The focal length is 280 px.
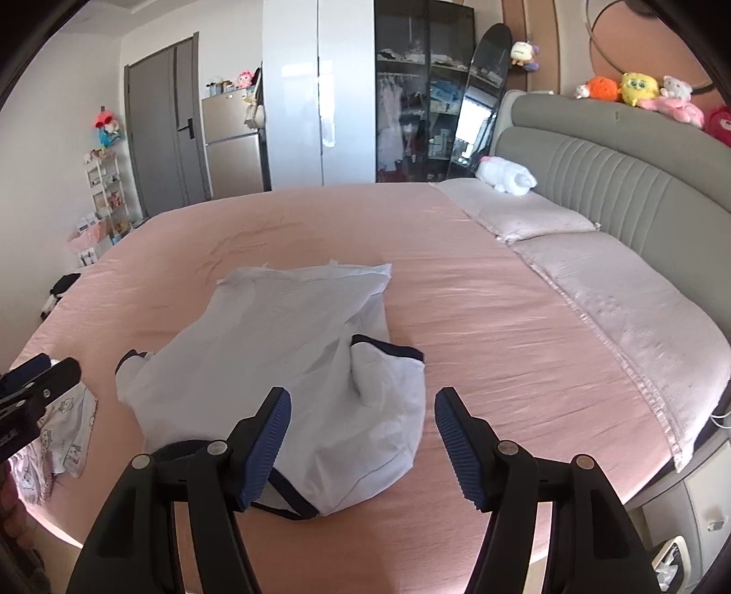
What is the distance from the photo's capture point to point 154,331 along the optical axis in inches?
17.65

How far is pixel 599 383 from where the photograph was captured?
0.343 meters

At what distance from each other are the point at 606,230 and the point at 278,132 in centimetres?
198.5

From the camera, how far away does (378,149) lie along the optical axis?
5.967 feet

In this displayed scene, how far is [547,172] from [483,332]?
968 millimetres

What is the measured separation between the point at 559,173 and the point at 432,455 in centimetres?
115.7

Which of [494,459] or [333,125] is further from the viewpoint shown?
[333,125]

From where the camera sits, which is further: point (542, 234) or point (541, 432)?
point (542, 234)

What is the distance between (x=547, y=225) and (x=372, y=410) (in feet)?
2.721

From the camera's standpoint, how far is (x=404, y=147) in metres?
1.837

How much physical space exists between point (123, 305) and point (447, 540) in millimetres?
788

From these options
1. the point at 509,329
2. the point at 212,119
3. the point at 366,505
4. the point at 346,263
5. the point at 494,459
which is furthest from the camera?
the point at 212,119

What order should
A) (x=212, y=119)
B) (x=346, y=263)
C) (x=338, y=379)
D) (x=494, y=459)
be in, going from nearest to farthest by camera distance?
(x=494, y=459)
(x=338, y=379)
(x=346, y=263)
(x=212, y=119)

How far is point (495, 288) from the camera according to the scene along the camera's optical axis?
1.799 feet

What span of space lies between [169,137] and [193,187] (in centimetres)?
59.1

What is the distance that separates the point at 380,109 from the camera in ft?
5.356

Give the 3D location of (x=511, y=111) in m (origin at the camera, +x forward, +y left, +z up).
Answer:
(1.081, -0.777, 1.134)

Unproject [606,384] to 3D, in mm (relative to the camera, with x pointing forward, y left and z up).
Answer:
(339, -389, -101)

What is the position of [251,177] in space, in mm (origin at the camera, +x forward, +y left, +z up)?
(1842, 870, 1101)

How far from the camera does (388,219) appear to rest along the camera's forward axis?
847 mm

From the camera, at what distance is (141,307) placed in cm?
51.2

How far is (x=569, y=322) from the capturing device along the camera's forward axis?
463 mm

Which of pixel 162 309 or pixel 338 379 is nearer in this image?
pixel 338 379
